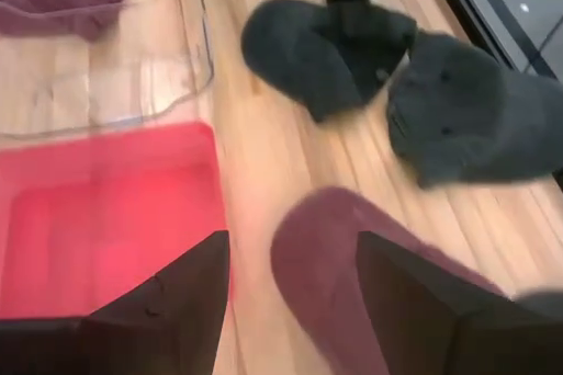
- To drag the cloth near column 486, row 121 toward the middle of the image, which side of it do you hold, right or left?
= left
- If the cloth near column 486, row 121 is the target, which direction of camera turn would correct the aim, left or right?
= right
